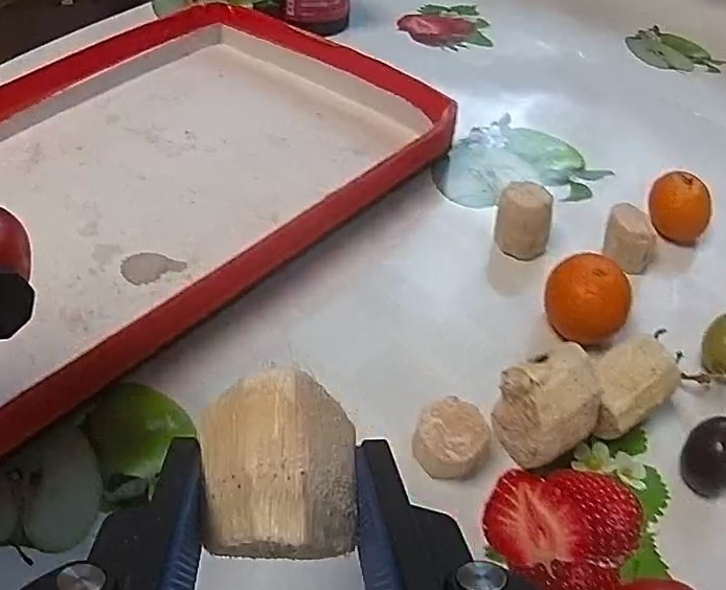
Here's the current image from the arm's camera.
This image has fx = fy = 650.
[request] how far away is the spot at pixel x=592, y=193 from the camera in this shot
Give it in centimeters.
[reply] 32.3 centimeters
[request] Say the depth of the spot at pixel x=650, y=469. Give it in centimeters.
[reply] 21.7 centimeters
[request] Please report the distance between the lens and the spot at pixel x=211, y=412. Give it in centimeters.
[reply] 11.1 centimeters
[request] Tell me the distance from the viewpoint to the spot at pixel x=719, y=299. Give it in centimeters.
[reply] 27.5 centimeters
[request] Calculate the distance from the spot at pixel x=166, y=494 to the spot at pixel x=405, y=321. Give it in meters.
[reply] 0.170 meters
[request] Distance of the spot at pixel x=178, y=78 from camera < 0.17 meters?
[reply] no
